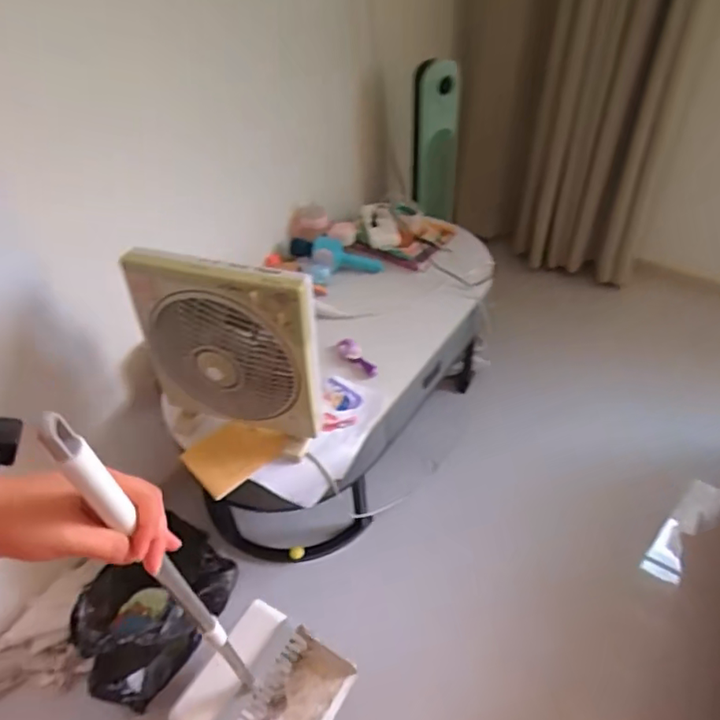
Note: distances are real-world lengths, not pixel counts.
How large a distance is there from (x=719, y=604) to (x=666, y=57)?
66.52 inches

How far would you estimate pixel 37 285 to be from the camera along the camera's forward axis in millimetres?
1014

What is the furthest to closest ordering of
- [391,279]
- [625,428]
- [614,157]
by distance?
[625,428] > [614,157] > [391,279]

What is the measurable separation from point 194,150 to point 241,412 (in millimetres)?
514

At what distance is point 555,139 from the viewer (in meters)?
2.099

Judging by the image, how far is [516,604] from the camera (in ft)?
6.106

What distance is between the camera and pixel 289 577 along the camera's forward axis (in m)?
1.813

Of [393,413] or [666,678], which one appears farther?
[666,678]

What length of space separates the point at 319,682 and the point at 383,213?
1117mm

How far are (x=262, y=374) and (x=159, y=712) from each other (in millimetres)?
787

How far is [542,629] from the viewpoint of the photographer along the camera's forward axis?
1.937 metres

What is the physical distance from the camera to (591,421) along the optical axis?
2.347 m

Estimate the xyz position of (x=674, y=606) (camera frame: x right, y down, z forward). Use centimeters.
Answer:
(102.9, 80.5, 183.6)

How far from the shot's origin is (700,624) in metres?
1.752

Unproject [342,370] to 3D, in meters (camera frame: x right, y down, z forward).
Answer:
(-0.039, 0.023, 1.239)

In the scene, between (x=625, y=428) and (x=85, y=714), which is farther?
(x=625, y=428)

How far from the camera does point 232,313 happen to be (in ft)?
2.884

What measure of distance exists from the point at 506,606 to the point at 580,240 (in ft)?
4.399

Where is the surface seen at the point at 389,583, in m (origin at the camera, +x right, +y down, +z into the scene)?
(0.096, 0.726, 1.825)

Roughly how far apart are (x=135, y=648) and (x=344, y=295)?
873 millimetres

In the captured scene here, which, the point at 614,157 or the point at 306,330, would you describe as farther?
the point at 614,157

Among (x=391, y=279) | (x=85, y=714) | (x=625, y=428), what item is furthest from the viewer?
(x=625, y=428)

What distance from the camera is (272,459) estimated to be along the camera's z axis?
106.6cm
